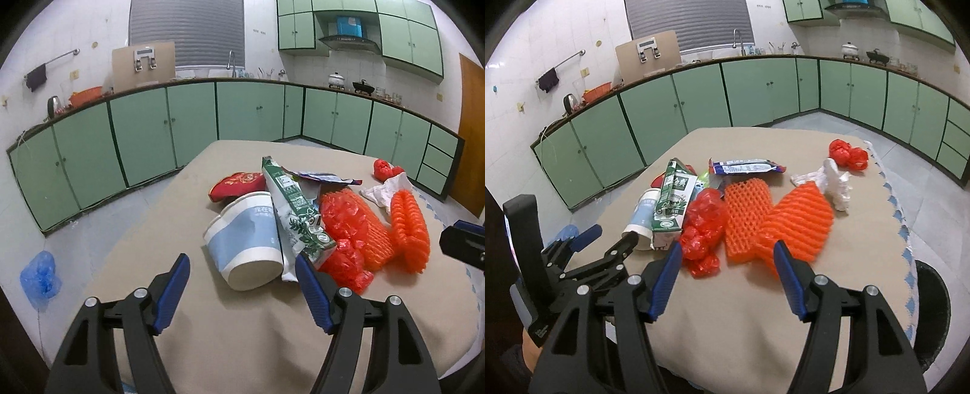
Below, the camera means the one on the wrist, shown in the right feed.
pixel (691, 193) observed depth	25cm
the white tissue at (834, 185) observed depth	24cm
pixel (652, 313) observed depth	6cm
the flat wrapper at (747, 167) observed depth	32cm
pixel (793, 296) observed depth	8cm
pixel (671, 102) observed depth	129cm
